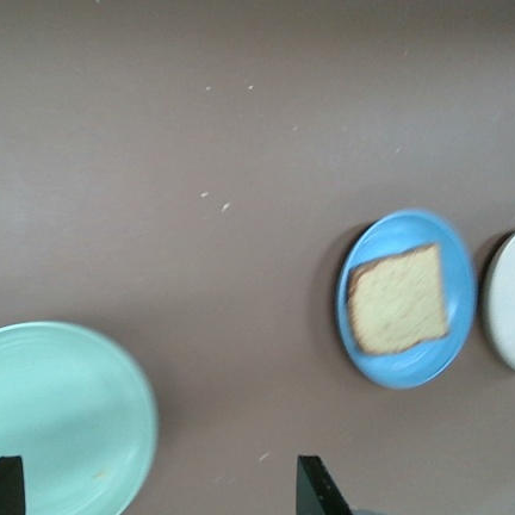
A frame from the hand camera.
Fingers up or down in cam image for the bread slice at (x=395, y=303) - Up.
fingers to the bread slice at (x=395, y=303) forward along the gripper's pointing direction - 348 millimetres.
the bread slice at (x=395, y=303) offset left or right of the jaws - 236 millimetres to the right.
